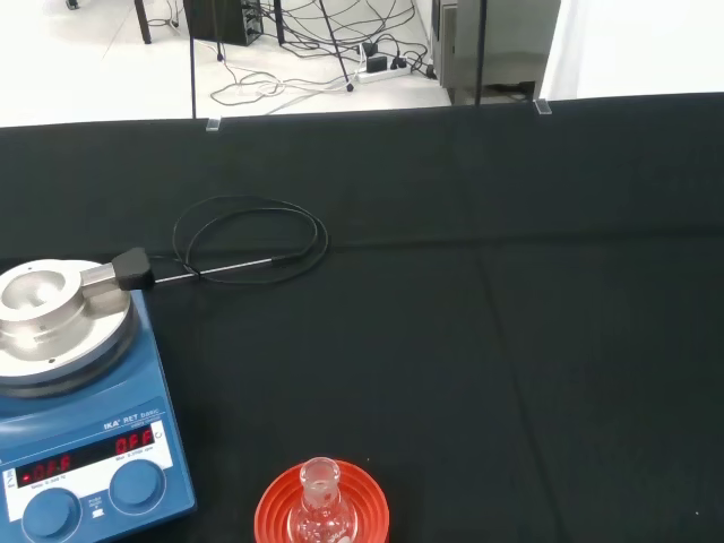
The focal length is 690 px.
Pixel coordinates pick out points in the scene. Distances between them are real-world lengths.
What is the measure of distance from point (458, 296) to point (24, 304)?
408 millimetres

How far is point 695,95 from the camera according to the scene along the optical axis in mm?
1063

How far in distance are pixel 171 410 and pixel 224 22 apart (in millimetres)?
2606

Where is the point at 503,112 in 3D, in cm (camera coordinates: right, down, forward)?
(20.6, -23.9, 103.3)

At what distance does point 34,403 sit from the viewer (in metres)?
0.56

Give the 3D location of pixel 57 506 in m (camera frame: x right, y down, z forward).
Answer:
(-0.221, 0.168, 0.500)

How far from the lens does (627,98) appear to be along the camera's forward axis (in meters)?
1.06

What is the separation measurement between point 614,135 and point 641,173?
0.324 ft

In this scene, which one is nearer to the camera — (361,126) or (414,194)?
(414,194)

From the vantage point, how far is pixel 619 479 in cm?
56.1

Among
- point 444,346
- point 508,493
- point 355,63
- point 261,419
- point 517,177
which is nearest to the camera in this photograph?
point 508,493

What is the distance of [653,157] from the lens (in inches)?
36.59

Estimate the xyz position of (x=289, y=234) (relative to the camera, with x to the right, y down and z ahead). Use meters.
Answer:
(-0.090, -0.045, 0.815)

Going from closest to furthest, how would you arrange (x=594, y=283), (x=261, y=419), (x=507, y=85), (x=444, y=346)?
(x=261, y=419) → (x=444, y=346) → (x=594, y=283) → (x=507, y=85)

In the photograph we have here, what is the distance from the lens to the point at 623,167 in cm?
91.1

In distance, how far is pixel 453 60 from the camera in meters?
2.32

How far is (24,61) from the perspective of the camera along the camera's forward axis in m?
2.86

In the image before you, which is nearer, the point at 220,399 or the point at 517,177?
the point at 220,399

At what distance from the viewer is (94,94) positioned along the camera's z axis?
8.617ft

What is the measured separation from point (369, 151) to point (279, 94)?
1.76m

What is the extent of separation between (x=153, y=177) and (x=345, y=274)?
1.070ft

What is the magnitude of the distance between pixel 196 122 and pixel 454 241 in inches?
17.95

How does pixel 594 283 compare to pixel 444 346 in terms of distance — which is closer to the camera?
pixel 444 346
